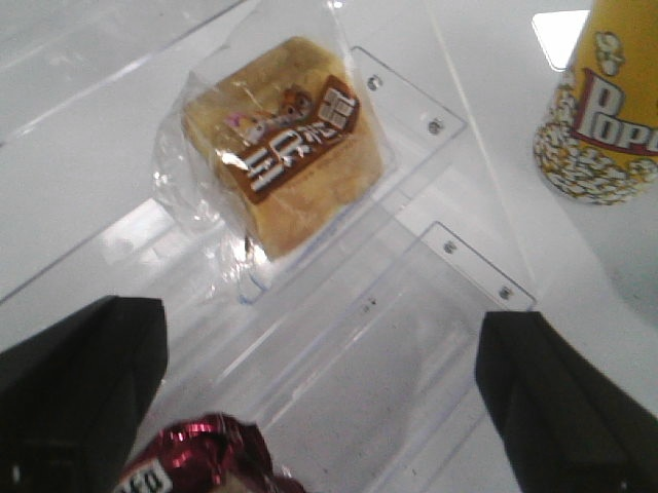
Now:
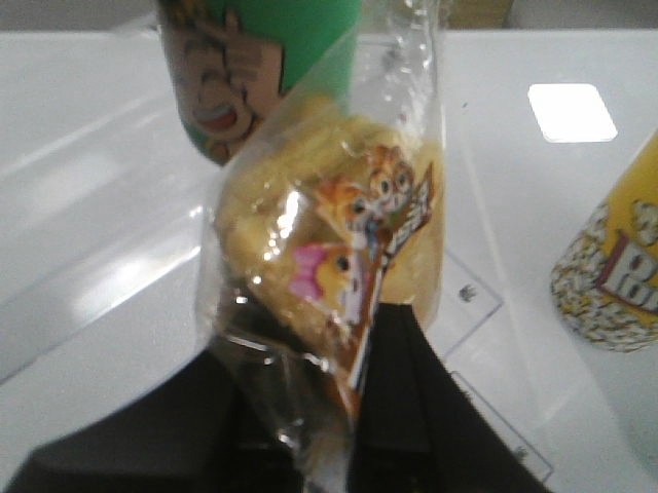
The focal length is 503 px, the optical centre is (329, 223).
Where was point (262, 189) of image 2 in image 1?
moved
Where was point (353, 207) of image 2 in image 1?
moved
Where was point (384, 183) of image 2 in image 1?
moved
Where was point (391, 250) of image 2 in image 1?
moved
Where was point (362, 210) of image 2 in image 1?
moved
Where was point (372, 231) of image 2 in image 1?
moved
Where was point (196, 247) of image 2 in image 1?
hidden
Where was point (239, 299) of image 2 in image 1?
moved
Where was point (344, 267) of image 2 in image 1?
moved
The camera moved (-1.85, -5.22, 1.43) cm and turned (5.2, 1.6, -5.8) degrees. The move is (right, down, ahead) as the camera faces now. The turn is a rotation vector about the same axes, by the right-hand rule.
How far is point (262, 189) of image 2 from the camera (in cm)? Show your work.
Match in image 1: it moved, so can't triangulate
Estimated depth ≈ 11.3 cm
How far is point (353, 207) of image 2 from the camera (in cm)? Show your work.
Match in image 1: it moved, so can't triangulate
Estimated depth ≈ 11.2 cm
